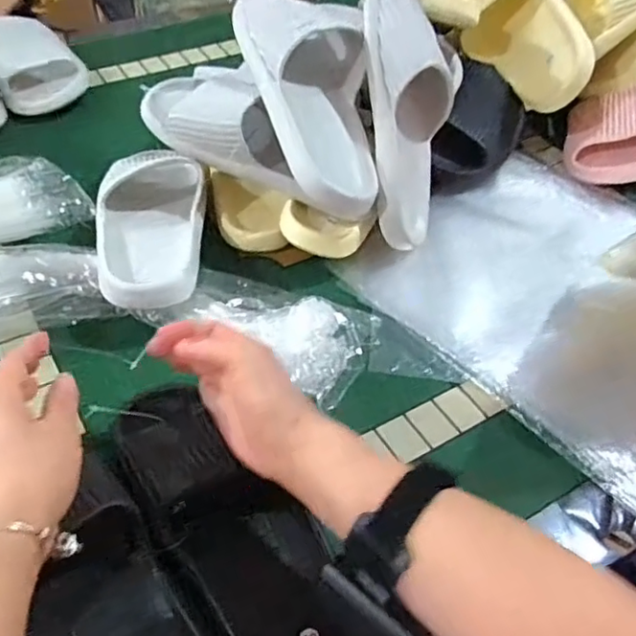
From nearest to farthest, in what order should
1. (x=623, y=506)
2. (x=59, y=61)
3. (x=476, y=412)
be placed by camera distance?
1. (x=623, y=506)
2. (x=476, y=412)
3. (x=59, y=61)

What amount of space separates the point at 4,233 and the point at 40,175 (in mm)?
103

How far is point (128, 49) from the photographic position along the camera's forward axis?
1.00 metres

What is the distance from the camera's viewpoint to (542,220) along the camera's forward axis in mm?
680

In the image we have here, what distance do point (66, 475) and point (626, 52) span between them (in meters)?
0.72

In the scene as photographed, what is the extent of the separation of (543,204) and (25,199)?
1.814 ft

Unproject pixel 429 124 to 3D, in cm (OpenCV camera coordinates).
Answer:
(11.8, -20.3, 65.3)

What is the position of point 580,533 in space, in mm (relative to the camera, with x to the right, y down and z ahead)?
(203, 166, 463)

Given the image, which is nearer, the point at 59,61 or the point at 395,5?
the point at 395,5

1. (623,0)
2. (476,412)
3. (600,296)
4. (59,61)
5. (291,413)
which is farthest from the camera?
(59,61)

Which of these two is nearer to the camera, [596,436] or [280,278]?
[596,436]

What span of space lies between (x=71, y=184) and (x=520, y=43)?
0.53 m

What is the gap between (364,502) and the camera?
1.055ft

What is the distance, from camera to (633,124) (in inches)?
27.66

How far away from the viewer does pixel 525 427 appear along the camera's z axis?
506 mm

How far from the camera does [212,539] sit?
0.40m

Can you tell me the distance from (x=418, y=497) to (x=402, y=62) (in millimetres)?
420

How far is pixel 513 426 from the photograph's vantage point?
508 millimetres

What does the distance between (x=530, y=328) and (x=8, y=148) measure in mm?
631

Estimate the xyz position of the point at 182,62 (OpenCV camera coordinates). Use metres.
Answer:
(-0.194, -0.364, 0.887)

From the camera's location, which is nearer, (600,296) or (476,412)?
(476,412)

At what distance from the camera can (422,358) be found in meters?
0.55

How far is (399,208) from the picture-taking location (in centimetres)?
59.4
